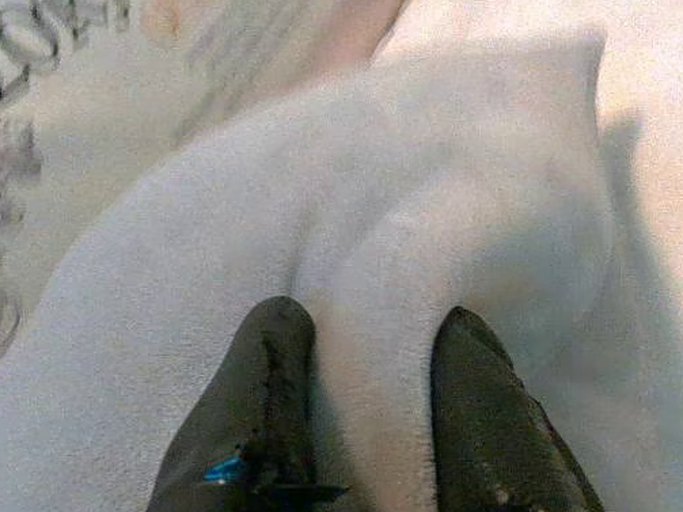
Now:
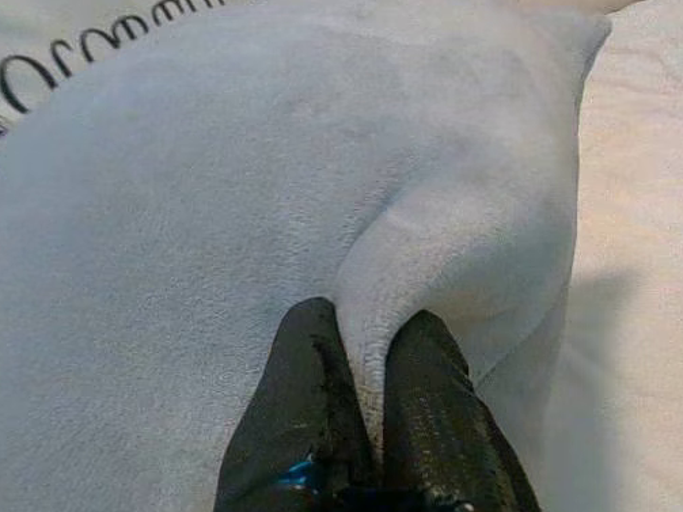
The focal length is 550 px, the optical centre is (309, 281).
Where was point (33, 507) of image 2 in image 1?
out of view
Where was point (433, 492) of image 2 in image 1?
on the gripper
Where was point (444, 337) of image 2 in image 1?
on the gripper
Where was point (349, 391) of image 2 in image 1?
on the gripper
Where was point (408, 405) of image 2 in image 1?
on the gripper
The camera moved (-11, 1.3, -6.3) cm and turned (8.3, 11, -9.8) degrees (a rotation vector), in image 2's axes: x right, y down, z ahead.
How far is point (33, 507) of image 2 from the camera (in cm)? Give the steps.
Match in image 1: out of view, so can't triangulate
Estimated depth: about 8.8 cm
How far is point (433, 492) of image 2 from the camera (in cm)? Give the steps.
Match in image 1: it moves with the camera, so can't triangulate
Estimated depth: about 5.9 cm
